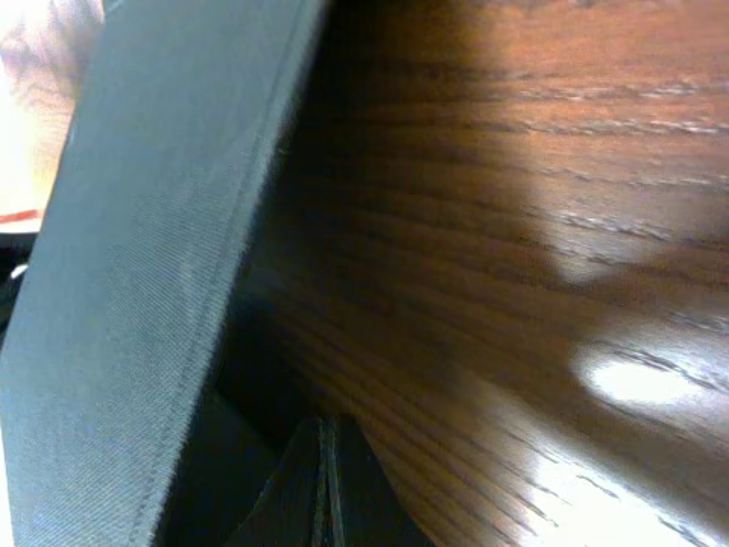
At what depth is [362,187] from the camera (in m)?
0.105

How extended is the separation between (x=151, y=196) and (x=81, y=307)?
41 millimetres

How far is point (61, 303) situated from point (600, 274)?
5.30 inches

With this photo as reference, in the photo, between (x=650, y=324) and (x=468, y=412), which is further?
(x=468, y=412)

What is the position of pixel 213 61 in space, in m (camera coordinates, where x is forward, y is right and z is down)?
(0.089, -0.028, -0.039)

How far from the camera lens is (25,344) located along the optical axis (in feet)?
0.530

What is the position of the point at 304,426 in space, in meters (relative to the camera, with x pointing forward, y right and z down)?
(0.085, -0.011, 0.027)

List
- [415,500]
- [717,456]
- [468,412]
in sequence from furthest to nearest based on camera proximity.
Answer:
[415,500] → [468,412] → [717,456]

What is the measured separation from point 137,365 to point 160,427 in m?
0.016

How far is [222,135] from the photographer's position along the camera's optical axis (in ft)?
0.253

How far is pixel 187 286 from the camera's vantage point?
0.243 feet

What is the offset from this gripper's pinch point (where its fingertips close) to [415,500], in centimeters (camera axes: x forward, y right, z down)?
(2.3, 2.1, 1.9)

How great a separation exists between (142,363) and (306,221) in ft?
0.191

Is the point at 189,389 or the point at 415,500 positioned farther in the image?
the point at 415,500

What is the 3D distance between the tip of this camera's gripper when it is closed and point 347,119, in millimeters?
67

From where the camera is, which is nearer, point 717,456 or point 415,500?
point 717,456

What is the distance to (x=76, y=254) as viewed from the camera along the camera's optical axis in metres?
0.132

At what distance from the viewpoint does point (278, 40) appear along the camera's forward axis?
0.072 metres

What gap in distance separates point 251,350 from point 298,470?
111mm

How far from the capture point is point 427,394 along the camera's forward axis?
4.15 inches

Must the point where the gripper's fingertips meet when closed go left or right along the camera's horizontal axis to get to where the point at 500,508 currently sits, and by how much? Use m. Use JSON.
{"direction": "right", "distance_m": 0.035}

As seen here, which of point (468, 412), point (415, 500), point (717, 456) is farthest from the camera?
point (415, 500)

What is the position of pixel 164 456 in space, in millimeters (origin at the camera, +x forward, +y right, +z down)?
(67, -28, 26)

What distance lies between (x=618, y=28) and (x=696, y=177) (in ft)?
0.065

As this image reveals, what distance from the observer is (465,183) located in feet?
0.275

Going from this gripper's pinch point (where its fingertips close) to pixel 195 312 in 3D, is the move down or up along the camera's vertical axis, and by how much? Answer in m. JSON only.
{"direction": "up", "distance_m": 0.029}

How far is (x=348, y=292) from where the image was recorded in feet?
0.389
